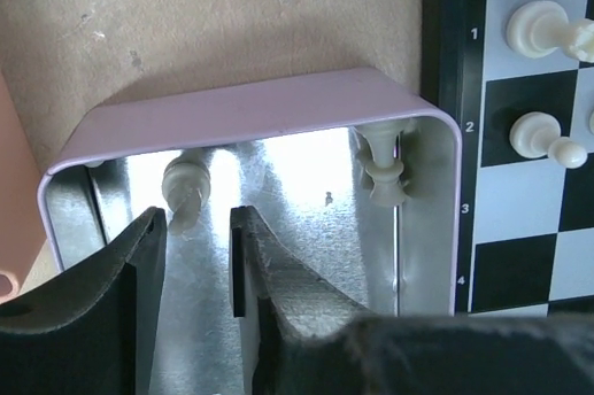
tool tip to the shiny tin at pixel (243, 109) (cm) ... 3.4
